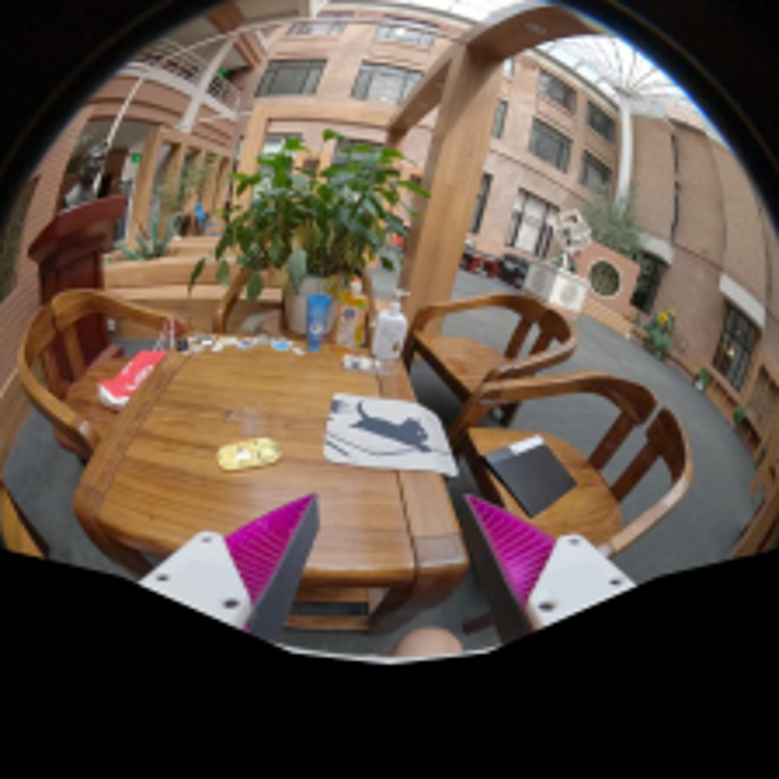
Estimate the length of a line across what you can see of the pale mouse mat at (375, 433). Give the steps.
Real size ≈ 24.2 cm
Edge pixels: (329, 428), (446, 441)
Size in the image = √((446 − 329)² + (441 − 428)²) = 118 px
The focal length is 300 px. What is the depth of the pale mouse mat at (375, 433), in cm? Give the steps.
Depth = focal length × real size ÷ size in the image = 300 × 24.2 ÷ 118 = 61.5 cm
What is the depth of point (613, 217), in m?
5.74
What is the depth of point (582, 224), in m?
4.46
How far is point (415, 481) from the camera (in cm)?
50.9
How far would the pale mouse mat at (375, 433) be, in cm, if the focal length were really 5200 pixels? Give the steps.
Depth = focal length × real size ÷ size in the image = 5200 × 24.2 ÷ 118 = 1066.4 cm
